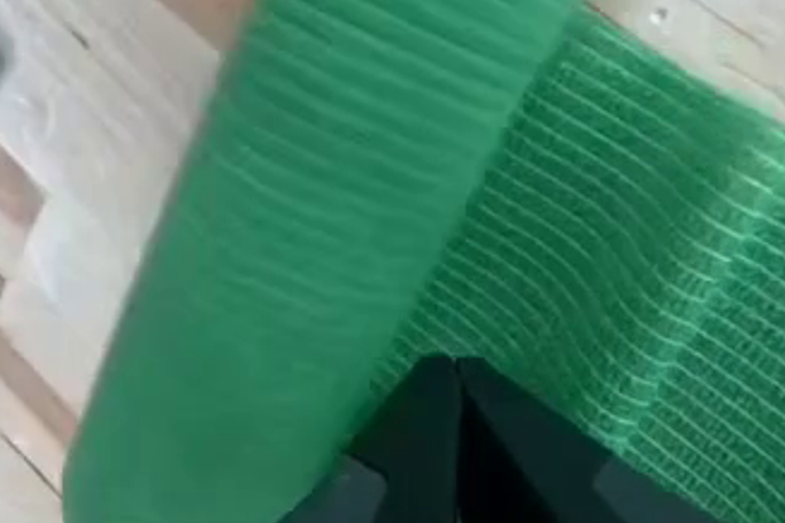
To point right at the flat strip at (526,339), I need to shift 0.3 inches right and 0.4 inches up.
